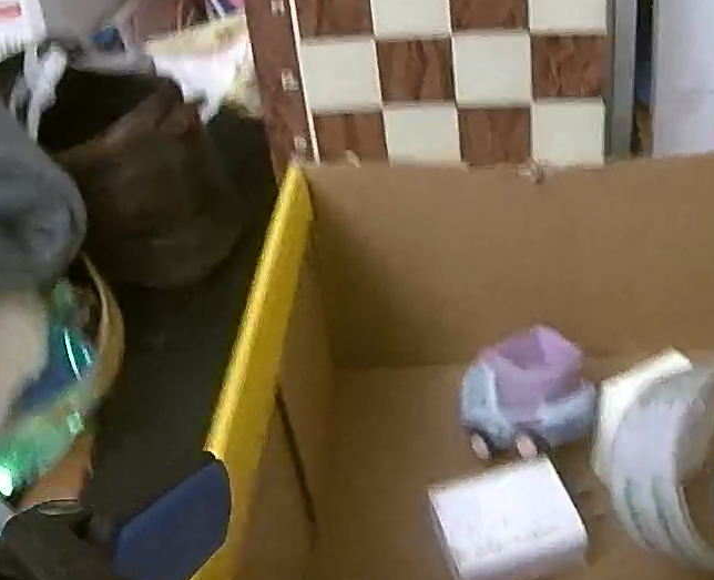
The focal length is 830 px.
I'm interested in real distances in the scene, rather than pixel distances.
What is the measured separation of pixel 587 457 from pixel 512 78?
165 millimetres

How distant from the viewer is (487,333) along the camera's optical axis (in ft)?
1.299

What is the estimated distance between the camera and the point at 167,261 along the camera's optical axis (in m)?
0.402

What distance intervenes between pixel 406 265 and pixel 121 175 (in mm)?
139

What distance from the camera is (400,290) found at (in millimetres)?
382

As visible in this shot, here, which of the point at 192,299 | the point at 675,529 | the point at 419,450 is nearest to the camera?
the point at 675,529

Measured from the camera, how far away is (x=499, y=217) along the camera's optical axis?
354 millimetres

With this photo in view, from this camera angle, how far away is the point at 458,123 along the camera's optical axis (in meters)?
0.339

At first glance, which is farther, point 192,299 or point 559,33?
point 192,299

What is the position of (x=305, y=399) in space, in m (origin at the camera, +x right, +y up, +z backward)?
(-0.022, -0.045, -0.338)

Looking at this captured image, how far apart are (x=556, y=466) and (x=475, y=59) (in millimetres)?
175

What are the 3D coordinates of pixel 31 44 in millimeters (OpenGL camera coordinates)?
(-176, 126, -402)

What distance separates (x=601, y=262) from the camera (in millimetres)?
362

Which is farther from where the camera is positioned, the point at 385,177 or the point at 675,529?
the point at 385,177

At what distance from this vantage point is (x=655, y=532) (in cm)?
26.7

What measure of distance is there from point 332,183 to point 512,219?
0.080m

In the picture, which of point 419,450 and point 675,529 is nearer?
point 675,529

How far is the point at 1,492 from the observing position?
32.6 cm

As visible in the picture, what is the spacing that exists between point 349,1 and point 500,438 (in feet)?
0.616

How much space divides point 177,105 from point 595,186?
19.3 cm

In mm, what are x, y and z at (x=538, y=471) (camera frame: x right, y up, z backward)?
(70, -73, -317)

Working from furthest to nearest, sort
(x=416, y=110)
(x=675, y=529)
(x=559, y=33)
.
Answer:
1. (x=416, y=110)
2. (x=559, y=33)
3. (x=675, y=529)

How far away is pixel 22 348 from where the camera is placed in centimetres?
33.9
